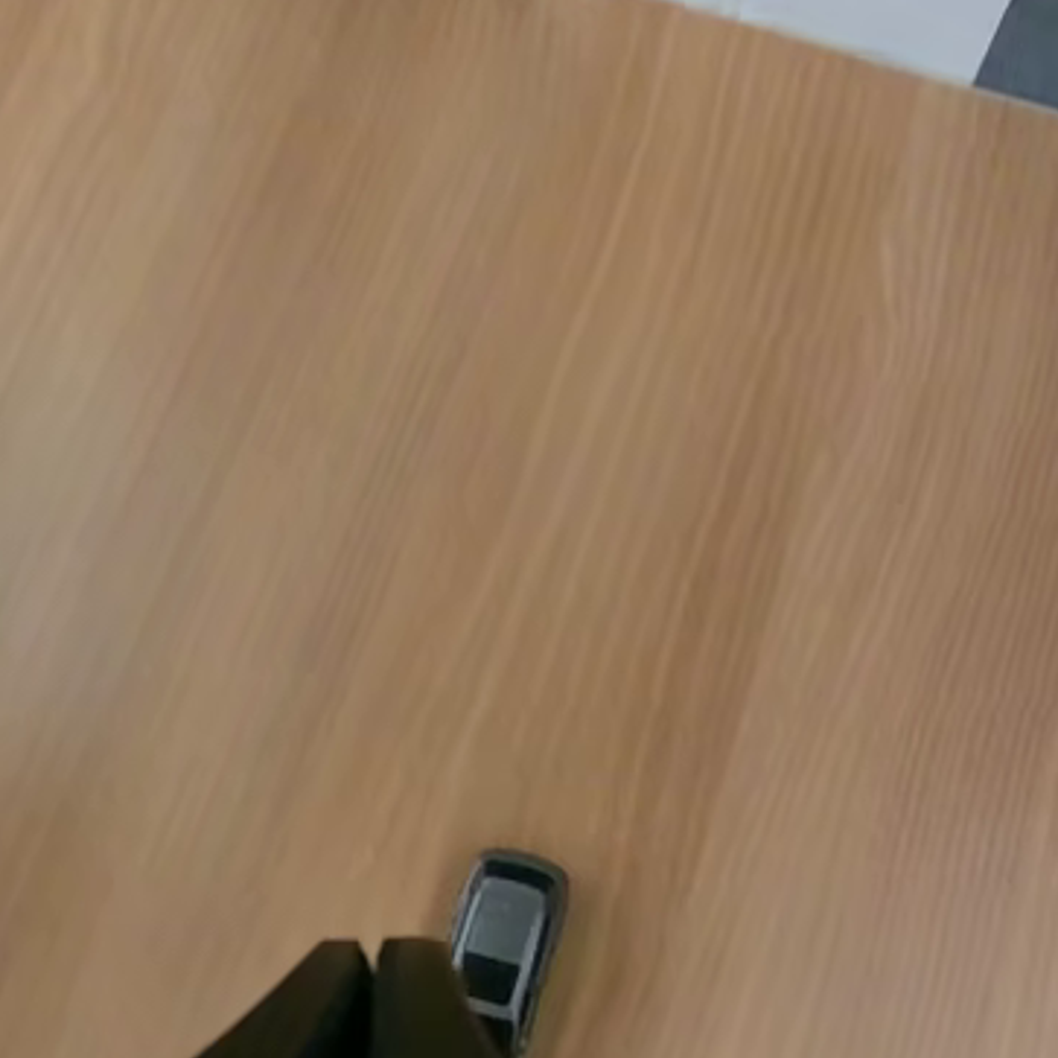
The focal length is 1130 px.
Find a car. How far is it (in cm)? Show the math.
Position in the image: (505, 934)
Edges: (452, 938), (544, 967)
Size in pixels = sqrt((544 - 452)^2 + (967 - 938)^2) = 96 px
Actual size: about 2.3 cm
Distance from the camera = focal length * actual size / size in pixels = 1130 * 2.3 / 96 = 27.1 cm
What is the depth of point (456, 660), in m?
0.306
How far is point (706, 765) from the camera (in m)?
0.303
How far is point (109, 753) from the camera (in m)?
0.300
